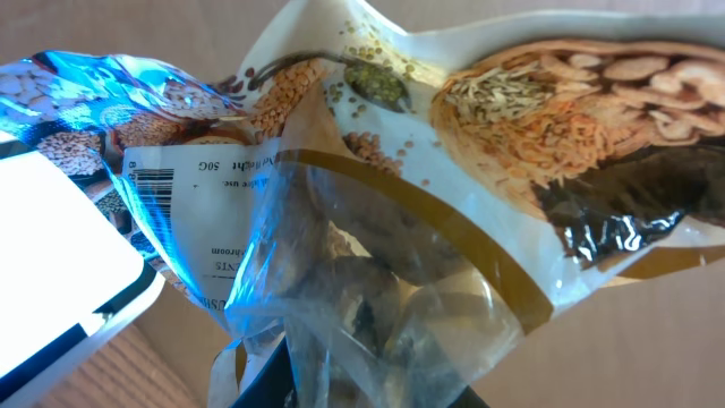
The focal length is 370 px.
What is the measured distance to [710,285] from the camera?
303 millimetres

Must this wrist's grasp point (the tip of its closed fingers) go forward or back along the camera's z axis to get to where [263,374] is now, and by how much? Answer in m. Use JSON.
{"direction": "back", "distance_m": 0.029}

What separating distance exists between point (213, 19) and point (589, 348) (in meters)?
0.380

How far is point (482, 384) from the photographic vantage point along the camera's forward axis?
0.321 m

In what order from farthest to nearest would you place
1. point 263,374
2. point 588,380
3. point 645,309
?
1. point 588,380
2. point 645,309
3. point 263,374

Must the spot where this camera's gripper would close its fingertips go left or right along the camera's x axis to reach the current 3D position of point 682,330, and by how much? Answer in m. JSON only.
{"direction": "right", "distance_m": 0.283}

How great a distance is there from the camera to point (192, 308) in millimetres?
266

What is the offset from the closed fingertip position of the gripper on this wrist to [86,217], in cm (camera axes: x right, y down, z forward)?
(-10.8, -2.9, 5.0)

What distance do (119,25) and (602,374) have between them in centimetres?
45.2

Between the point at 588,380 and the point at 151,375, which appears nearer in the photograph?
the point at 151,375

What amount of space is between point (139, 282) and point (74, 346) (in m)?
0.033

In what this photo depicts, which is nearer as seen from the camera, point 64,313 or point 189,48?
point 64,313

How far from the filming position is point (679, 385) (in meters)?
0.343

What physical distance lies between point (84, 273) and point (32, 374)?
3.6 centimetres

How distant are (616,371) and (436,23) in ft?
1.117

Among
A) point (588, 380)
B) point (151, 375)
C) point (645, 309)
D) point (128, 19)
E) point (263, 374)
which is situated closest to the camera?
point (263, 374)

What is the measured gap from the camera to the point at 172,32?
202 millimetres

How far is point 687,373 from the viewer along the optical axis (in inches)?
13.29

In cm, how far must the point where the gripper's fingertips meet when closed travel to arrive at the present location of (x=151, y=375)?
22.4

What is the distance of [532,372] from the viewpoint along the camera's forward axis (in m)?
0.322

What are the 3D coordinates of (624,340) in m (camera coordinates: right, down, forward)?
(0.232, 0.121, 0.317)

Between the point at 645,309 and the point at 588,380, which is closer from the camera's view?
the point at 645,309

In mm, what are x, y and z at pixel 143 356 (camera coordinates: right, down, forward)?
(-147, 106, 249)

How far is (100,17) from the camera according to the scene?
0.196 m

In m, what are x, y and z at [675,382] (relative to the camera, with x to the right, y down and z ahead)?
(0.297, 0.169, 0.341)

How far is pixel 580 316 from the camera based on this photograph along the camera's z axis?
11.94 inches

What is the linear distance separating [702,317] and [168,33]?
18.15 inches
